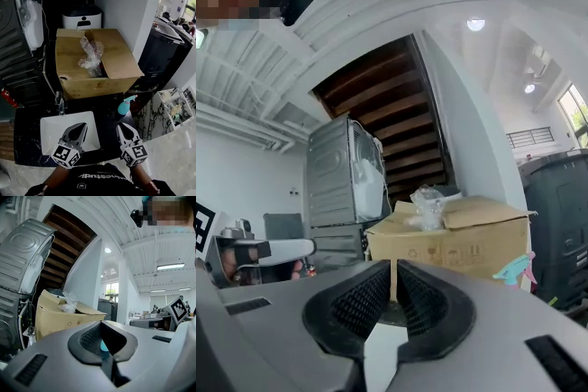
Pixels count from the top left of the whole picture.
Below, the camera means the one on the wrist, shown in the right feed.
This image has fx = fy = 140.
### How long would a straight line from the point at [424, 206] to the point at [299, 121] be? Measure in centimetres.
241

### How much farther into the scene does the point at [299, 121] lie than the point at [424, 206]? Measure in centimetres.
125

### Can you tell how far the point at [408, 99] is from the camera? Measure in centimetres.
145

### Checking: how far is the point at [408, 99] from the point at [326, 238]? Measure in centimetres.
172

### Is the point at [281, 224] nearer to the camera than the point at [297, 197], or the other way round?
point at [281, 224]

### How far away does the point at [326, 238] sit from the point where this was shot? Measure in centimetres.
92

